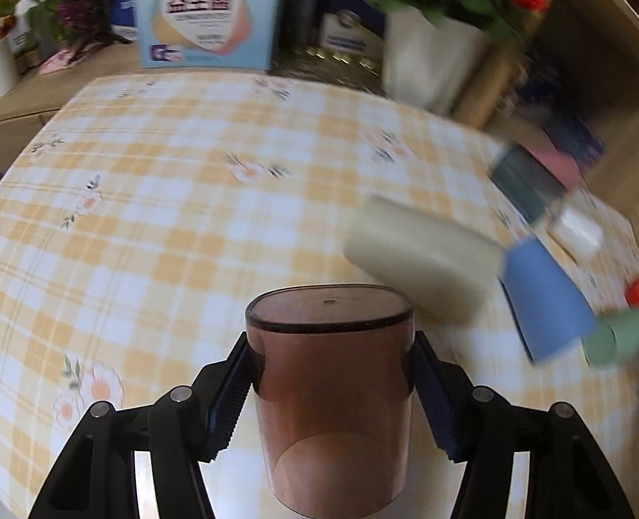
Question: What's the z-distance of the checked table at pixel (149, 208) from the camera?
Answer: Its depth is about 23.0 cm.

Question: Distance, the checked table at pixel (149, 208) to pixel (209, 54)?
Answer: approx 37.7 cm

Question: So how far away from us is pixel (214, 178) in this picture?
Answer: Roughly 25.9 cm.

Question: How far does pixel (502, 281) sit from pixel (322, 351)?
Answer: approx 23.0 cm

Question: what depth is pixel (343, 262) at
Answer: Roughly 23.4 cm from the viewpoint.

